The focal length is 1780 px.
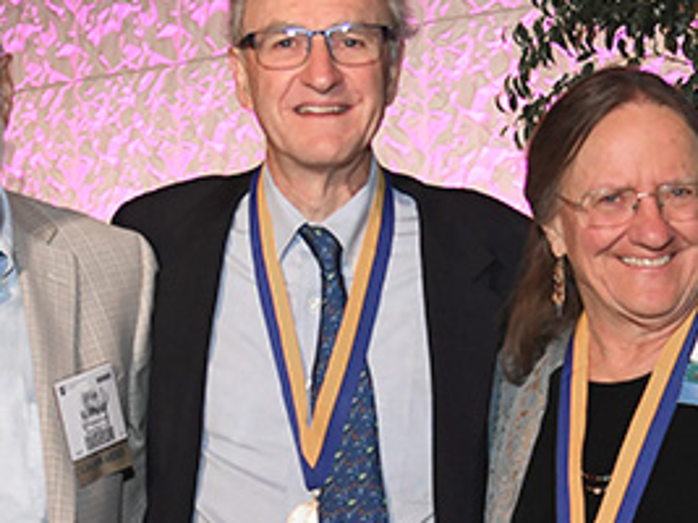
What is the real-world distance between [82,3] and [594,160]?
533 cm

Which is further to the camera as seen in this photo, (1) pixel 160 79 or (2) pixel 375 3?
(1) pixel 160 79

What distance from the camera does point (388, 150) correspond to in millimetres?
6134

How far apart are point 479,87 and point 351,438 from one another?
349cm

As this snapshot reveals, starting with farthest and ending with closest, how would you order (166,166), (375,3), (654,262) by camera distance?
(166,166) → (375,3) → (654,262)

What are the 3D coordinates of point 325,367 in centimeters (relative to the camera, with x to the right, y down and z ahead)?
(-3, 15, 259)

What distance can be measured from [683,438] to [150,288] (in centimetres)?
89

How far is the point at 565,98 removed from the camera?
2429mm

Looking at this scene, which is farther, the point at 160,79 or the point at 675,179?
the point at 160,79

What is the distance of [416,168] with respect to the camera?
6055 millimetres

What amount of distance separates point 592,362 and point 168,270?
71 cm

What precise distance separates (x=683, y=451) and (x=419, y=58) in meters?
3.89

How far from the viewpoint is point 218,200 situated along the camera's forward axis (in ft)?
9.31

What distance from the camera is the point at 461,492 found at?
100 inches

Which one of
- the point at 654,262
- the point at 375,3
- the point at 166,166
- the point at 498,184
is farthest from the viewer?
the point at 166,166

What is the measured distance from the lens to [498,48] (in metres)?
5.86

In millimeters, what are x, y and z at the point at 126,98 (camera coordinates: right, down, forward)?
(-899, -660, 7188)

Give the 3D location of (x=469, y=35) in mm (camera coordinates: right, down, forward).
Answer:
(401, -756, 5962)

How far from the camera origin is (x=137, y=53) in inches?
283

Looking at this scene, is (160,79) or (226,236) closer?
(226,236)

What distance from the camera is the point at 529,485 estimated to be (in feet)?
7.90

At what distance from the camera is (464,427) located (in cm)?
256

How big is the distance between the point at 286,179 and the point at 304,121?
112 millimetres
